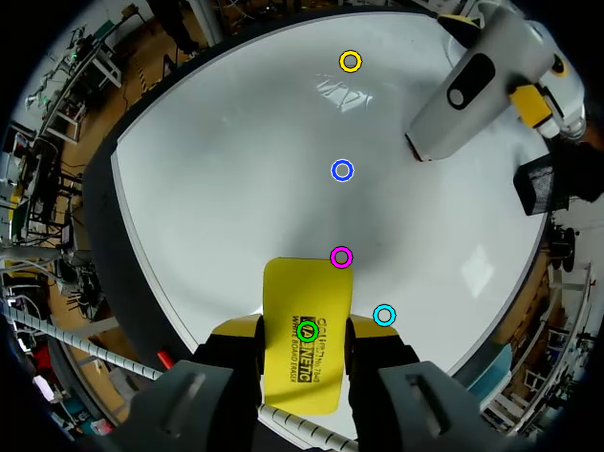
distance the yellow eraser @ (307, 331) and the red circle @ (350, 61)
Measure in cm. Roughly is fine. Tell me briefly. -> 32 cm or so.
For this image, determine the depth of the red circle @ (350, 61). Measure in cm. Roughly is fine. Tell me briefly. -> Approximately 21 cm.
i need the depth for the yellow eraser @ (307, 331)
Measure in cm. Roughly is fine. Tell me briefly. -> Depth: 9 cm.
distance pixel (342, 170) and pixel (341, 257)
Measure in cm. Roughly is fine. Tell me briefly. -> Roughly 8 cm in a straight line.
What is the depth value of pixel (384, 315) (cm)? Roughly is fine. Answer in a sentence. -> The depth is 17 cm.
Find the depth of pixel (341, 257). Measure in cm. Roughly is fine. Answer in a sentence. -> I'd estimate 18 cm.
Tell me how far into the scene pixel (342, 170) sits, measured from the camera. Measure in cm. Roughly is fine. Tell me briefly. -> About 19 cm from the camera.
